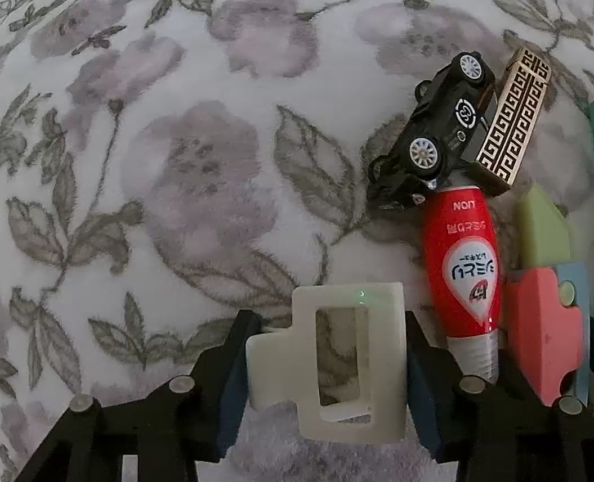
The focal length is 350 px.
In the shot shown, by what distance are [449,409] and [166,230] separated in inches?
4.58

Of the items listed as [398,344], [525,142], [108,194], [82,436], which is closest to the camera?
[82,436]

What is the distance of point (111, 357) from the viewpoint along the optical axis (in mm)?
126

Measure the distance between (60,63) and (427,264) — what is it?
0.725 feet

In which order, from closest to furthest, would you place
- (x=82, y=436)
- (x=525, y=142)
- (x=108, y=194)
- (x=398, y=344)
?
(x=82, y=436) < (x=398, y=344) < (x=525, y=142) < (x=108, y=194)

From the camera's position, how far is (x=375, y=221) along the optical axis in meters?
0.128

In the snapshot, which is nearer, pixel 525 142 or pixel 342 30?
pixel 525 142

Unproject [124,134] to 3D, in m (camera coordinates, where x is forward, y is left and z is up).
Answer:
(0.139, 0.080, 0.048)

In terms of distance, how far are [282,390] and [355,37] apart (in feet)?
0.490

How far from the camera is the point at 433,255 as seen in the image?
4.45 inches

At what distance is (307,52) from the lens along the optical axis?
14.0cm

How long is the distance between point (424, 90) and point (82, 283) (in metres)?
0.171

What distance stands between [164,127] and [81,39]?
10.0cm

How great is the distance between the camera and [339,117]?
0.442ft

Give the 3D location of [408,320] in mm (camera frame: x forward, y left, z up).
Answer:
(105, -36, -26)

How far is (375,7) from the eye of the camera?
14.3 cm

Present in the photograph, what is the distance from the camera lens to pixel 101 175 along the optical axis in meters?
0.137

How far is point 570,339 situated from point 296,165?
0.425 feet

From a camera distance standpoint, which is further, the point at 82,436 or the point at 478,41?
the point at 478,41

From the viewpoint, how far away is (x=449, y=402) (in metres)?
0.070

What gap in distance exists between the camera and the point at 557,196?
125 mm

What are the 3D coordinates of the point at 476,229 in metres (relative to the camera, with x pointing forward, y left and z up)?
(0.106, -0.061, 0.004)

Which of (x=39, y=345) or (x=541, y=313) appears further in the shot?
(x=39, y=345)
